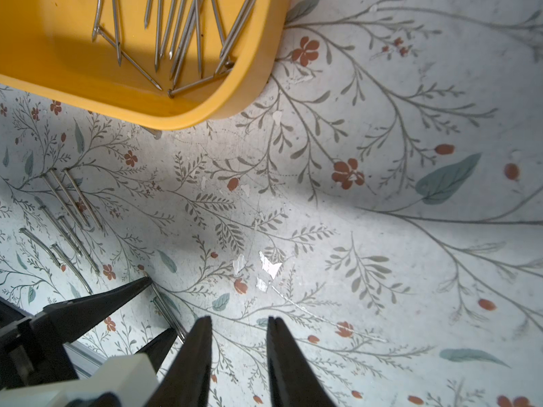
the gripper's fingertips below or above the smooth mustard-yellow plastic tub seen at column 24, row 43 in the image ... Below.
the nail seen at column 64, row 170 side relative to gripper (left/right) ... Left.
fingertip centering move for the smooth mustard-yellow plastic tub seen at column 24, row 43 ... Left 19.0 cm; up 11.3 cm.
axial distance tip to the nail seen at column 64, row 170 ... 16.7 cm.
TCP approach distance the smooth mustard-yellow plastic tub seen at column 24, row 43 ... 16.8 cm.
